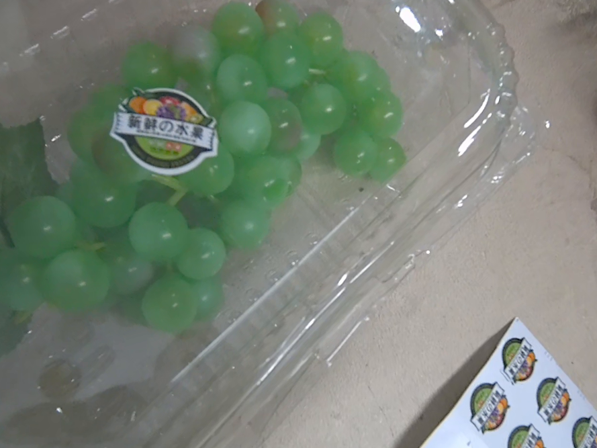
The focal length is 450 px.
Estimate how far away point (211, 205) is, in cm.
16.2
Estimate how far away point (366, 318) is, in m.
0.205
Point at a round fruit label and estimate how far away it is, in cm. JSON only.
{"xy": [166, 128], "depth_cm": 11.4}
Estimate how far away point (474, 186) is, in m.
0.232
